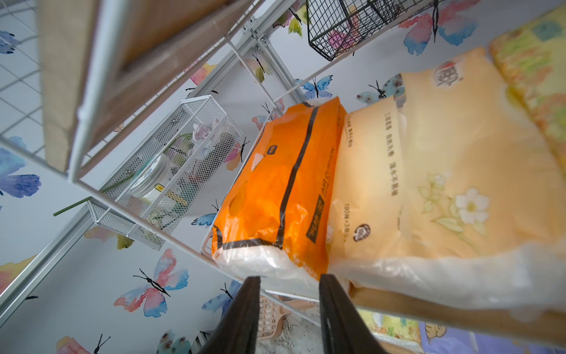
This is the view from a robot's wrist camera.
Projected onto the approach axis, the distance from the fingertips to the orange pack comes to 0.04 m.
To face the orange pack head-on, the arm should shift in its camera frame up.
